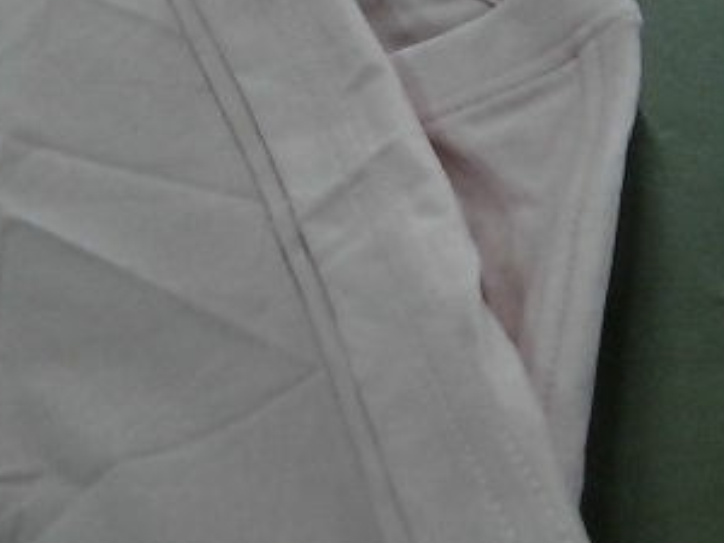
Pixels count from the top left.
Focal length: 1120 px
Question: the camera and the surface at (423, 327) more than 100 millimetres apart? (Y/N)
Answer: Y

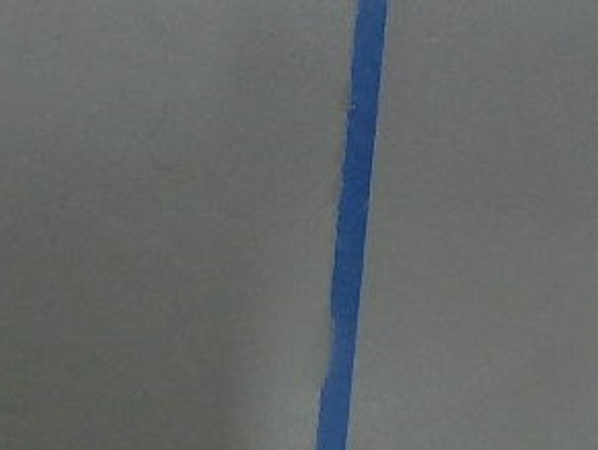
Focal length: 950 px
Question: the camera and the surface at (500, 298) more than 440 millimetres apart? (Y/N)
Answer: N

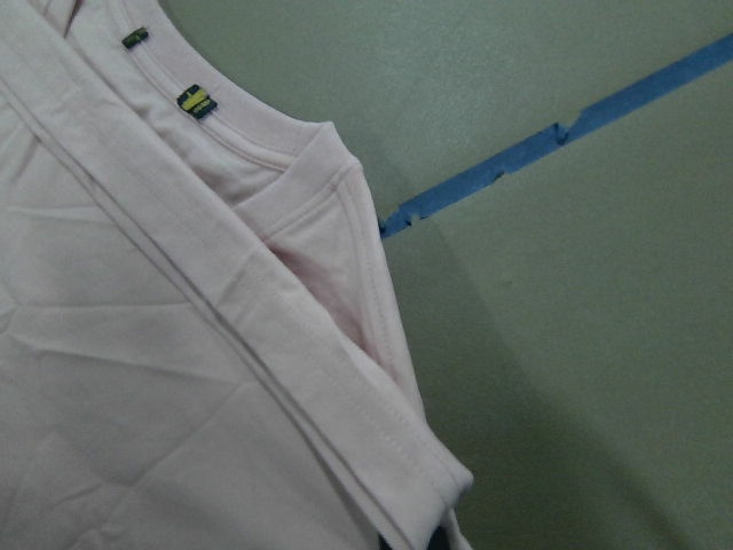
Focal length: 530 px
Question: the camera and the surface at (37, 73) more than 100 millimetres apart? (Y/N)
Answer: Y

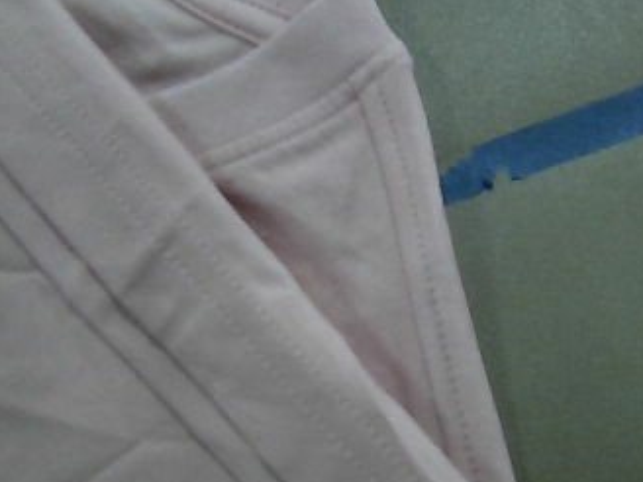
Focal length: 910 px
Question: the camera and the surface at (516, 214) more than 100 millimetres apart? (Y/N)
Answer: Y

